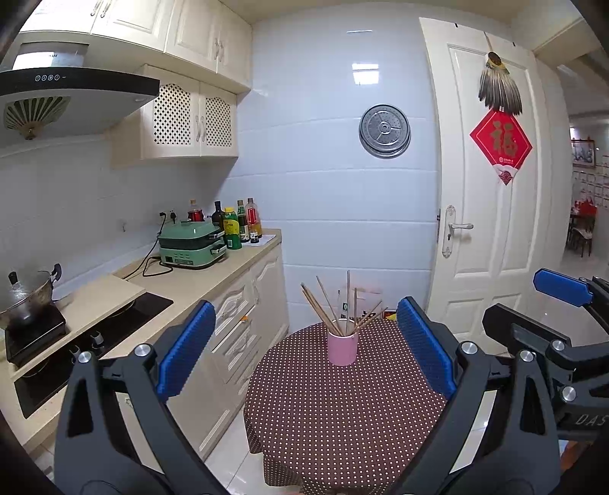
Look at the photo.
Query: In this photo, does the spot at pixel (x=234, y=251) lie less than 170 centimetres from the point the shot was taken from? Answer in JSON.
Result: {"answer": true}
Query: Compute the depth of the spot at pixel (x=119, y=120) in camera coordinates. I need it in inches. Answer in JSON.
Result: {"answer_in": 26.4}
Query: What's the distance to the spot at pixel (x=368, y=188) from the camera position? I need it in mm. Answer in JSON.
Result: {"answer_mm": 1244}
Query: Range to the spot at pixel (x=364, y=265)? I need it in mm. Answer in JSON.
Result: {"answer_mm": 1369}
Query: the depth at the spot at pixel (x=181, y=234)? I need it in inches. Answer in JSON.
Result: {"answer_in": 38.5}
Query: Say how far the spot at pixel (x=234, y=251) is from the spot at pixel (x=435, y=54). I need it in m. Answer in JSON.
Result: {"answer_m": 1.455}
